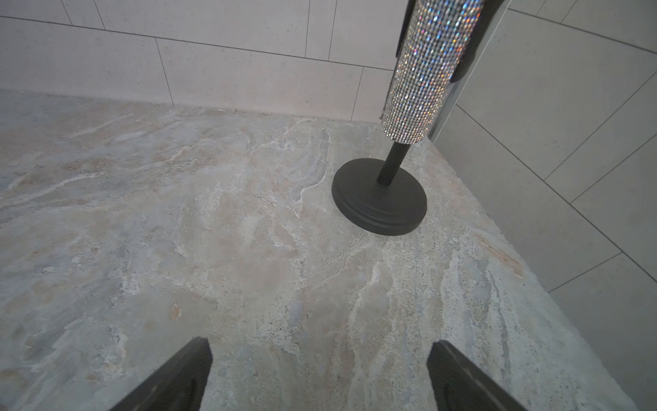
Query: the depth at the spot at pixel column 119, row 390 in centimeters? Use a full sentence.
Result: The camera is separated from the spot at pixel column 119, row 390 by 14 centimetres.
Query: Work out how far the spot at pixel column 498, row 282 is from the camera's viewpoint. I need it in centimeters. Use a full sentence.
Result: The camera's distance to the spot at pixel column 498, row 282 comes out to 23 centimetres.
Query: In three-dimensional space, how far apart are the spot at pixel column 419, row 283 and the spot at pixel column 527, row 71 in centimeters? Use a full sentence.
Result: Measured in 3D, the distance from the spot at pixel column 419, row 283 to the spot at pixel column 527, row 71 is 30 centimetres.
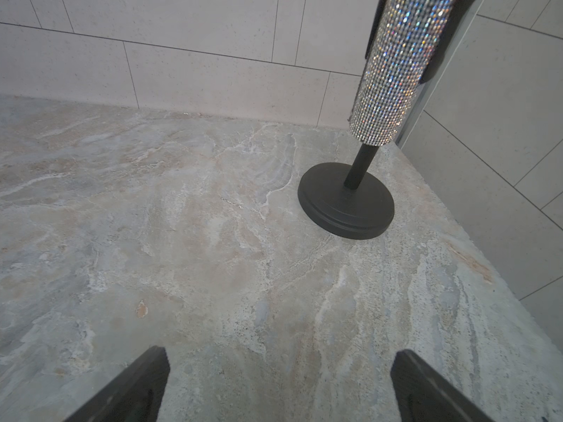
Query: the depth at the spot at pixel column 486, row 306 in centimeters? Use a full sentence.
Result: The camera is separated from the spot at pixel column 486, row 306 by 22 centimetres.
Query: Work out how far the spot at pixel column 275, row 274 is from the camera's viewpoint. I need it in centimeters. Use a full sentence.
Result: The camera's distance to the spot at pixel column 275, row 274 comes out to 21 centimetres.
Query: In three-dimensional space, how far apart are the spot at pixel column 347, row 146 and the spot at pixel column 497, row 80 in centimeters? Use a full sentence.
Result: Measured in 3D, the distance from the spot at pixel column 347, row 146 to the spot at pixel column 497, row 80 is 20 centimetres.
